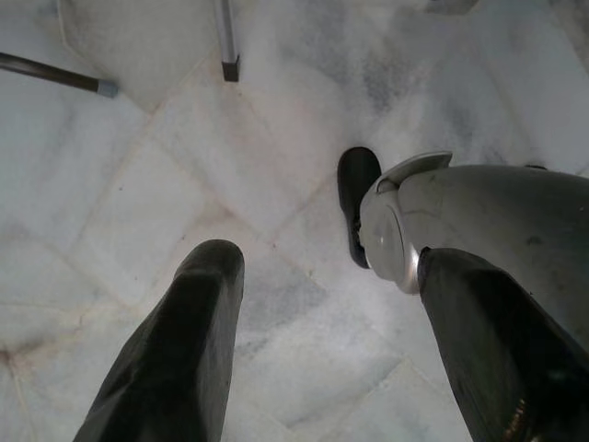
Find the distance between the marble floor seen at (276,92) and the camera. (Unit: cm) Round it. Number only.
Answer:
58
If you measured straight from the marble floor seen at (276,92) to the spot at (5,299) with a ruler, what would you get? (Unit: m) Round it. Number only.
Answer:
0.60
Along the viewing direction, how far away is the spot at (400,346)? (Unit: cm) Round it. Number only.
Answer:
64
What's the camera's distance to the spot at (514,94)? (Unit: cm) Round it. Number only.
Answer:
57
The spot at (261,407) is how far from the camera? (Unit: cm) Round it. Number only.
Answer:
67
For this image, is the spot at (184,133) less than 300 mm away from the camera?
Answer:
Nope
